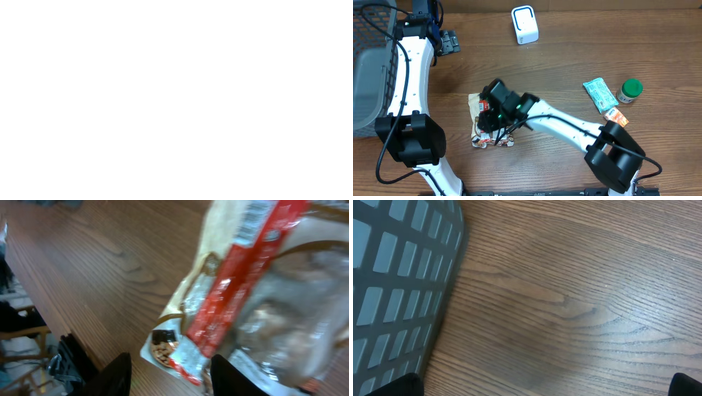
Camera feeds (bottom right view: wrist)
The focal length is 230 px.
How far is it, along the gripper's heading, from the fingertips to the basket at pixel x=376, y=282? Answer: 2.8 in more.
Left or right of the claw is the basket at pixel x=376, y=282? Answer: left
